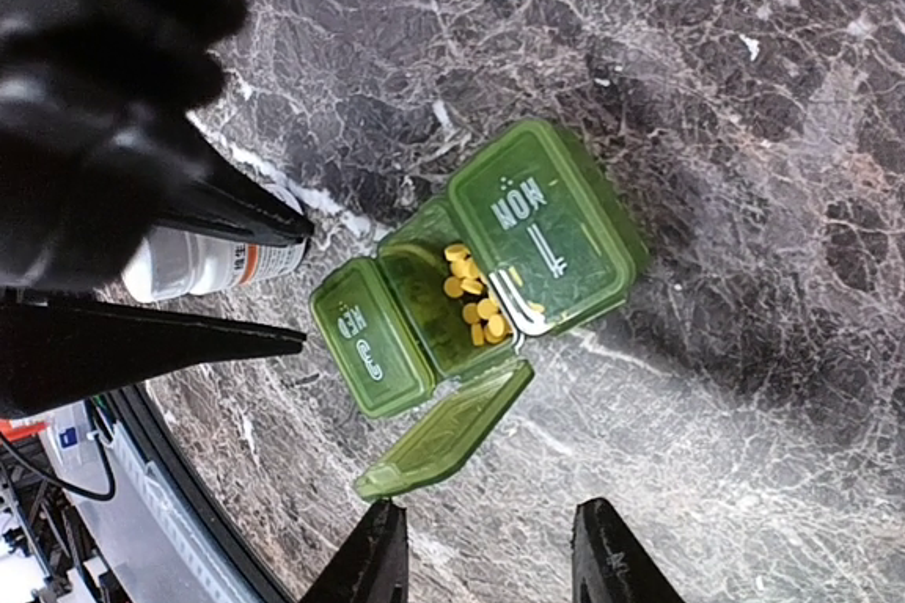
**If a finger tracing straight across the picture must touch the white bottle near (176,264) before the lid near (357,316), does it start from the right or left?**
left

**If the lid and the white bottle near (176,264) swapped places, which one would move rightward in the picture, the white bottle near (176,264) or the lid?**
the white bottle

